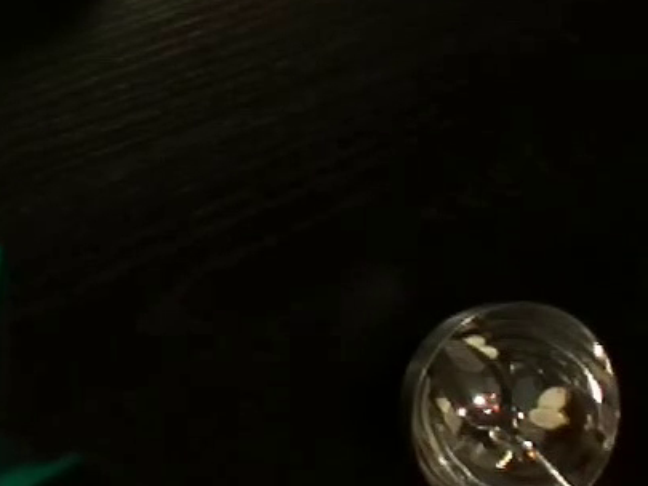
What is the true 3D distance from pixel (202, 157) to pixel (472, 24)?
About 17.3 cm
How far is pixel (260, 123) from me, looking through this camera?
About 63.9 cm
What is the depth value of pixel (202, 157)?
About 62.9 cm
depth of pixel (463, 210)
About 69.3 cm
